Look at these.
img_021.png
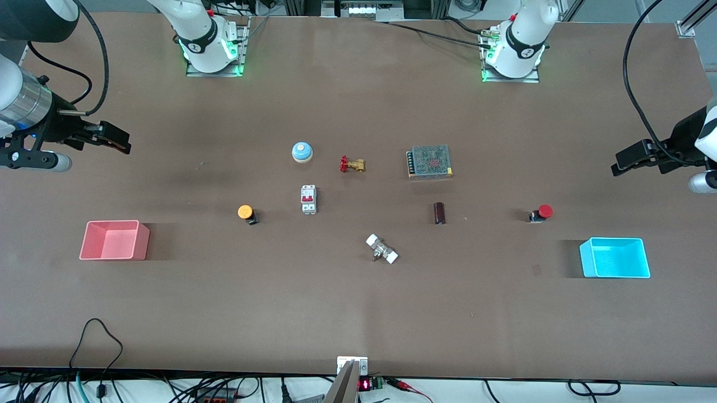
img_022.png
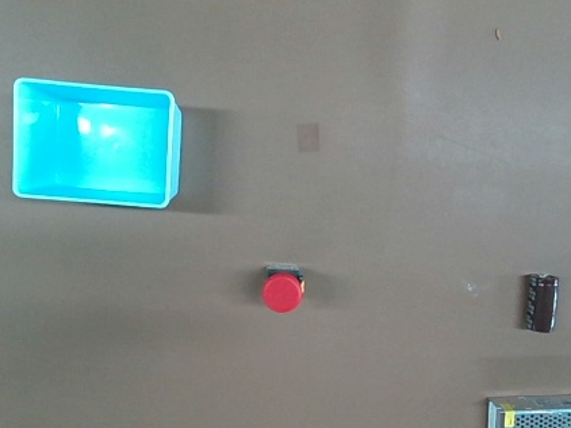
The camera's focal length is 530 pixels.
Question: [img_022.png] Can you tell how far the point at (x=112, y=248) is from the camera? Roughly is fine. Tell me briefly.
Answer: Roughly 0.59m from the viewpoint.

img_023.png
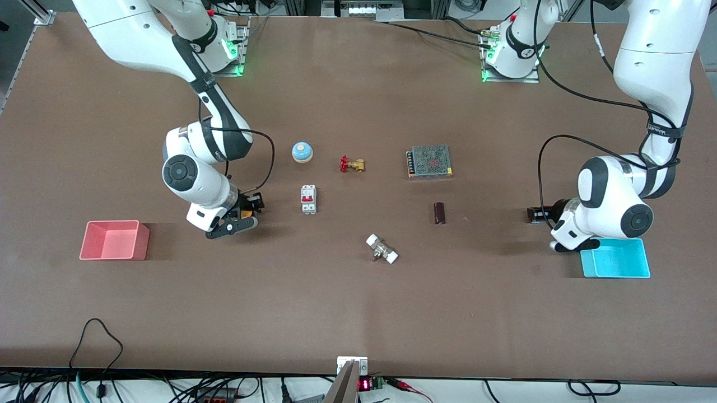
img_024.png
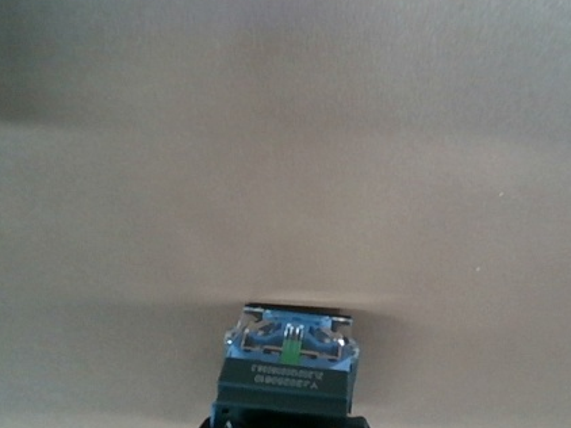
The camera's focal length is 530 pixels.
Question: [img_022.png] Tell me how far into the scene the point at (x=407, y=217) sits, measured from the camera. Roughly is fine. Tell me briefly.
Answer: It's about 0.58m away.

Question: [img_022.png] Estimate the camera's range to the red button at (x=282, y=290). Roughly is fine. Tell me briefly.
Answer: It's roughly 0.52m from the lens.

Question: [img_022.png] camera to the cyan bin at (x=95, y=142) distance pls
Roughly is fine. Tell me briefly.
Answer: It's roughly 0.58m from the lens.

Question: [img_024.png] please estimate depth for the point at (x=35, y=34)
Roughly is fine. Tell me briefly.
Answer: Its depth is about 0.13m.

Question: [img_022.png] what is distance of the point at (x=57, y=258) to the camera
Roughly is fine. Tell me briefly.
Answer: 0.59m.

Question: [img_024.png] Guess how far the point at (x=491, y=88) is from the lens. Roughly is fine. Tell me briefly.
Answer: Depth: 0.13m.

